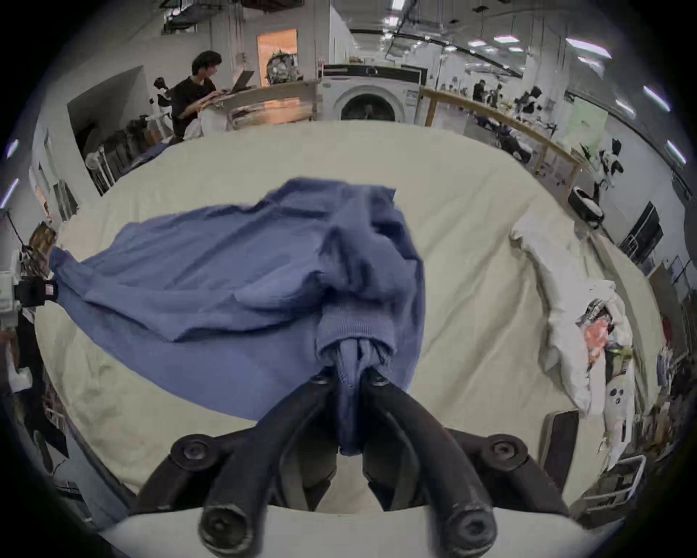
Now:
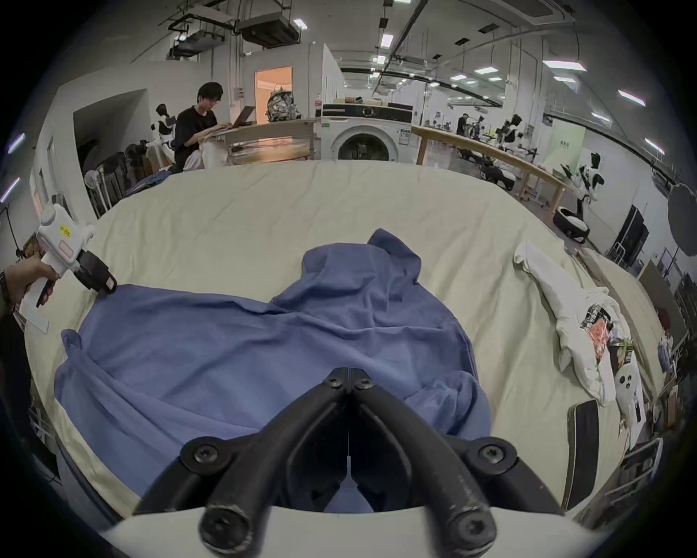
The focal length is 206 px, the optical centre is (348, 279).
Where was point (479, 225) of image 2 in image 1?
[478, 193]
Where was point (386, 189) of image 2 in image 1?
[379, 150]
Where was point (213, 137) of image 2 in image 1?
[211, 104]
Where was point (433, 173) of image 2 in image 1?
[435, 136]
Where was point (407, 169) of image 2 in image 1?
[405, 130]
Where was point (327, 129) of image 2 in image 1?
[328, 90]
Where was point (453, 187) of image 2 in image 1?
[457, 152]
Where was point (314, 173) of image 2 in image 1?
[307, 135]
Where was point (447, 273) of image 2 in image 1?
[428, 242]
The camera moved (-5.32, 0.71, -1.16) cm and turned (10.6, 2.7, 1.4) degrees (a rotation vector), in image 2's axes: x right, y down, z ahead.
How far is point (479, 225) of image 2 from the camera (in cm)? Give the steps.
In image 1: (478, 193)
Lens distortion: too large to triangulate
Depth ≈ 41.4 cm
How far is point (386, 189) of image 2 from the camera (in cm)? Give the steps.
In image 1: (379, 150)
Lens distortion: too large to triangulate
Depth ≈ 51.8 cm
